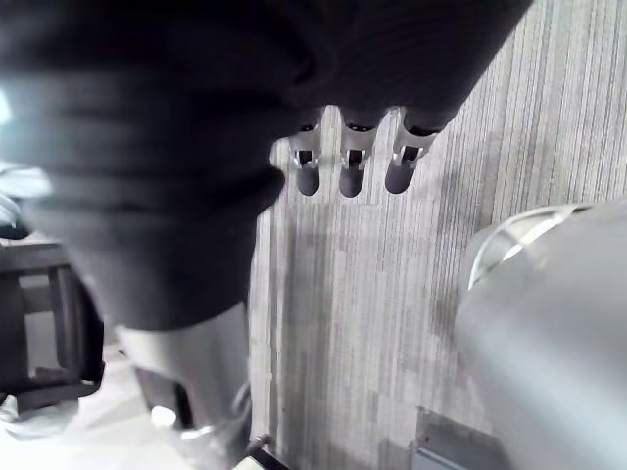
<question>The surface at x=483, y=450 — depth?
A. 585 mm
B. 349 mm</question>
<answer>A. 585 mm</answer>
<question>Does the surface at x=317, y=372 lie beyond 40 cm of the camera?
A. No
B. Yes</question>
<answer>B. Yes</answer>
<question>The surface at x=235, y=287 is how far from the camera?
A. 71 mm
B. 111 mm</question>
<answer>A. 71 mm</answer>
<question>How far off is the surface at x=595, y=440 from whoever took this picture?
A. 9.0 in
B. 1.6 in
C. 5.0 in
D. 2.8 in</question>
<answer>C. 5.0 in</answer>
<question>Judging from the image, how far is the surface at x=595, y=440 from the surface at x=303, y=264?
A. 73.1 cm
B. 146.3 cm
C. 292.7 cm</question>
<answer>A. 73.1 cm</answer>
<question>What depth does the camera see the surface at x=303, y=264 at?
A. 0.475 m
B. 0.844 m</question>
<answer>B. 0.844 m</answer>
